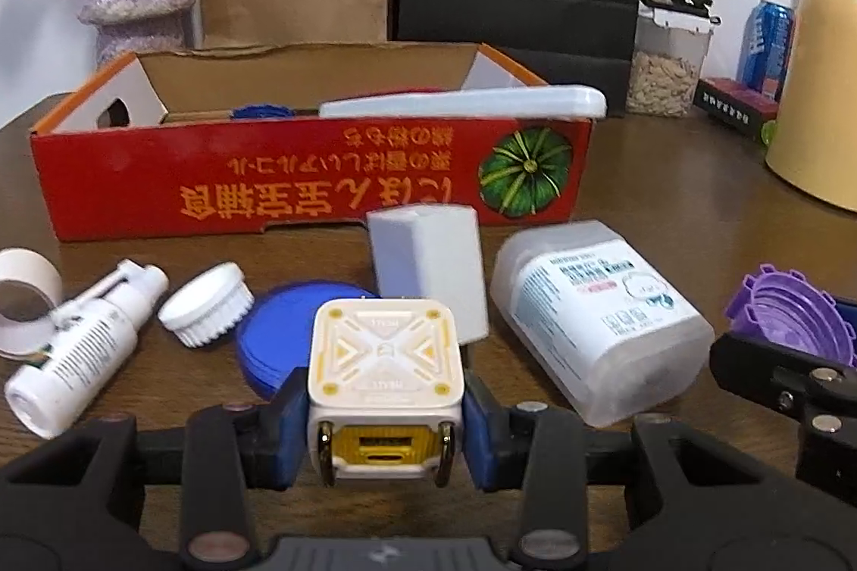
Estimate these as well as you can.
If the cream cube charger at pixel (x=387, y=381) were picked up and set down right beside the blue disc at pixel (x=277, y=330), would it have moved mostly toward the camera or away from the camera?
Away from the camera.

From the camera's own point of view, is the red cardboard box at pixel (x=143, y=152) toward its left or right?
Left.

If you pull the blue disc toward the centre of the photo, on which side of it are you, right or left?
Right.

Would someone who claims the red cardboard box at pixel (x=143, y=152) lies right of the image centre be mistaken?
Yes.

Which side should I shove the blue disc from, left or right, so it slides out of the frame across the closer side edge?
Right.

Cutting a taut straight cable from the camera to each object, which object, the blue disc or the cream cube charger, gets the longer cable?
The blue disc.

